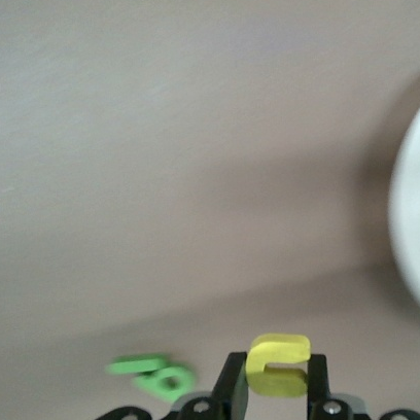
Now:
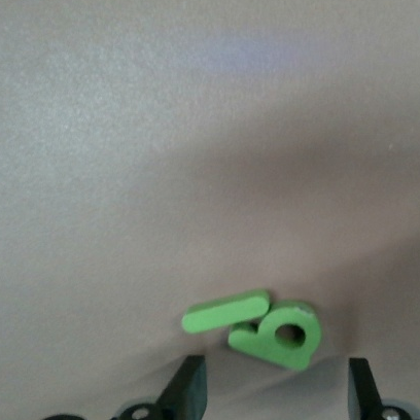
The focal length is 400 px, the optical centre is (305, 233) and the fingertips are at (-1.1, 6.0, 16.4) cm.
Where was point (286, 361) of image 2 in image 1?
[166, 398]
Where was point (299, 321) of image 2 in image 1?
[179, 375]
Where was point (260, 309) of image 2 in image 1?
[157, 366]
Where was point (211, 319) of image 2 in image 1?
[126, 368]
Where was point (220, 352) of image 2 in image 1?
[126, 387]
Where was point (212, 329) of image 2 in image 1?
[125, 373]
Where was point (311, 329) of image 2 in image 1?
[185, 380]
